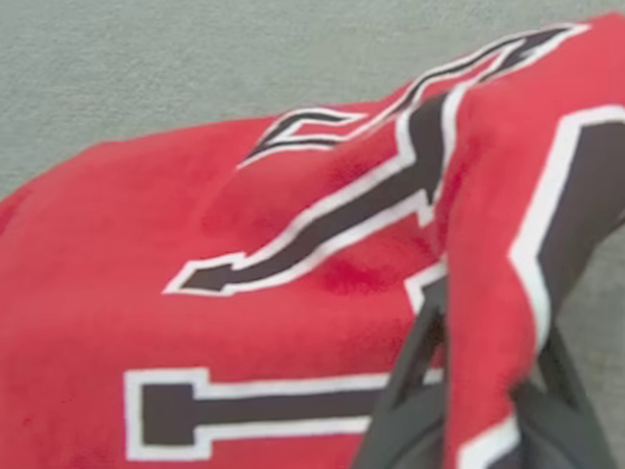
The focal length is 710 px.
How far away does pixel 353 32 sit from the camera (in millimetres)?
268

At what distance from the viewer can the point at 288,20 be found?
0.29m

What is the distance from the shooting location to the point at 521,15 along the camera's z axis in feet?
0.81

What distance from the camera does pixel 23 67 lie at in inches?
12.59

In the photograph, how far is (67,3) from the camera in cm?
38.0

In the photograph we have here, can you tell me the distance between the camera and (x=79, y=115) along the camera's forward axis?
0.27m

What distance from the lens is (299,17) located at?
29.2cm

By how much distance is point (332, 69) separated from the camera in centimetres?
24.7

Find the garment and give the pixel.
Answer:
(152, 329)

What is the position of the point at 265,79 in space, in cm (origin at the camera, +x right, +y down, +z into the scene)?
(-1.5, -5.4, 25.5)
